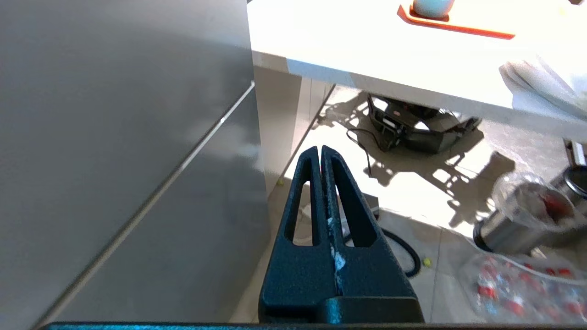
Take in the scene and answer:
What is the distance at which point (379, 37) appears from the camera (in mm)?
724

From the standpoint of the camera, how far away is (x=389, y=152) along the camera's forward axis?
158.2 cm

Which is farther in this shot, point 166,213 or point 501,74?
point 501,74

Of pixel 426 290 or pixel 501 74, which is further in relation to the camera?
pixel 426 290

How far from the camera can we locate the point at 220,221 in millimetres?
711

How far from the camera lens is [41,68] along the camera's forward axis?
26.7cm

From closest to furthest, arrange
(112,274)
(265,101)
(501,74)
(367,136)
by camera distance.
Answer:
(112,274)
(501,74)
(265,101)
(367,136)

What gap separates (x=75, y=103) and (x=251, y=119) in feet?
1.412

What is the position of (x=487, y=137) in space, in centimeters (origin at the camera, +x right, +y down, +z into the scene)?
(107.4, -15.7, 165.8)

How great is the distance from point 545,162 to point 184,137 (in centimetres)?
181.5

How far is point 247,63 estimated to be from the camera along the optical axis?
62.3cm

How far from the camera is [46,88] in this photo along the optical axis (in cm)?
27.5

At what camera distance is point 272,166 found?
47.43 inches

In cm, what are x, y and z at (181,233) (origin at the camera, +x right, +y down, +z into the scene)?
(-21.2, 12.7, 56.1)

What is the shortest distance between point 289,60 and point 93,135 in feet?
1.434

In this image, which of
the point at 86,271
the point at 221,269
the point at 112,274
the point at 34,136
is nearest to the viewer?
the point at 34,136

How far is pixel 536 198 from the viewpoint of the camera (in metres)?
1.067

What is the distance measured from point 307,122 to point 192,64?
3.669ft

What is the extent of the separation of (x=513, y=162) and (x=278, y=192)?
4.022 feet

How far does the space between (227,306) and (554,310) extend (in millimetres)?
1108

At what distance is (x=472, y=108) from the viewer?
0.579m

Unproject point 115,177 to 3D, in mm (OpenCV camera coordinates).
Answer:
(-227, 14, 380)

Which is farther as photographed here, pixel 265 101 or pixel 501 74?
pixel 265 101
